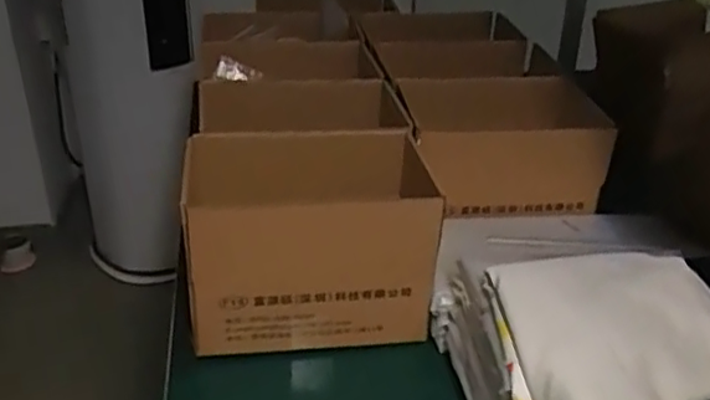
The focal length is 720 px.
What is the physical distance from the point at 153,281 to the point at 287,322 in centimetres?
140.8

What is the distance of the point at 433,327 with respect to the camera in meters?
0.795

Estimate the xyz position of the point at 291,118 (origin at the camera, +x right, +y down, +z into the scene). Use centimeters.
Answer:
(-9.0, -11.5, 102.0)

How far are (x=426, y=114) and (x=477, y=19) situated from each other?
0.324m

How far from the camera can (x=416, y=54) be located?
1.133 m

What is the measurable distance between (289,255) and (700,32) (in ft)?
2.478

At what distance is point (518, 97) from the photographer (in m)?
1.024

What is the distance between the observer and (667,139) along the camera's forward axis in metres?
1.167

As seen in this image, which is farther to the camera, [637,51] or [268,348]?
[637,51]

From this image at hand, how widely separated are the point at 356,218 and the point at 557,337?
9.04 inches

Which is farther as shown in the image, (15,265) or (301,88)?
(15,265)

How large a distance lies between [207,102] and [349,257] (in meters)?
0.385

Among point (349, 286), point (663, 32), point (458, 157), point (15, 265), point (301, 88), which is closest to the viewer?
point (349, 286)

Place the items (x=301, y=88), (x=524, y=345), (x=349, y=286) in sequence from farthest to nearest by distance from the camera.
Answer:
1. (x=301, y=88)
2. (x=349, y=286)
3. (x=524, y=345)

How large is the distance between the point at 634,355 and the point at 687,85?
0.698 meters

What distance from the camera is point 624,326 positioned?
1.921 feet

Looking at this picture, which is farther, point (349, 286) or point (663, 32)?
point (663, 32)

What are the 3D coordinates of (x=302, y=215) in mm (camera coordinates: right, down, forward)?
(-52, 15, 706)

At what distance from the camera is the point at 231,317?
0.762 meters

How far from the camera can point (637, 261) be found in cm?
63.9

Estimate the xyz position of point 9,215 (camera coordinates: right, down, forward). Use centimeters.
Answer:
(-102.1, 4.6, 213.1)

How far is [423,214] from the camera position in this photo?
729 mm

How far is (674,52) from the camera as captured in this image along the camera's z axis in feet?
3.662
